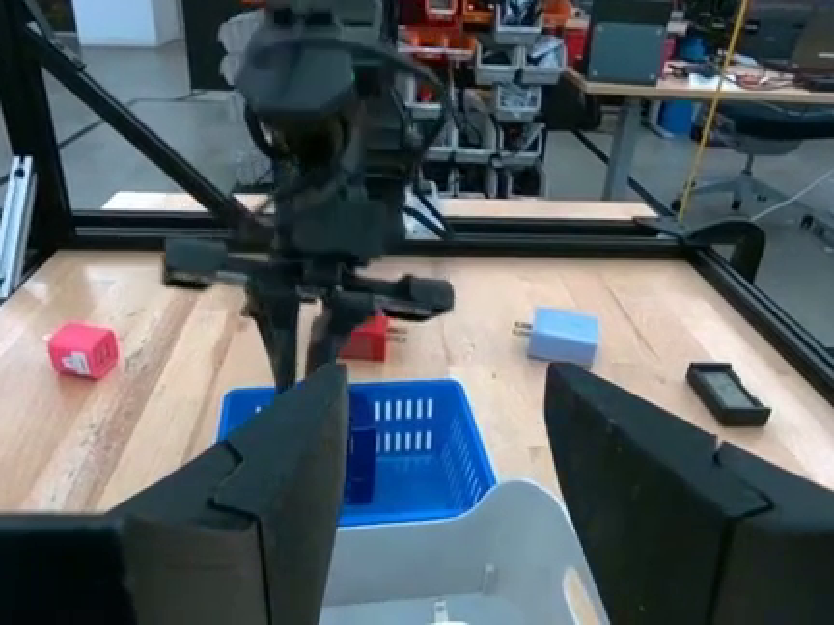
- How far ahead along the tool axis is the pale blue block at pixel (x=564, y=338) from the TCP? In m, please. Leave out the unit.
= 0.366
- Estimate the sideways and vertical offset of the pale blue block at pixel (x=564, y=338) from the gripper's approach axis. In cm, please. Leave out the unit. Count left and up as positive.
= -13.6, -16.7
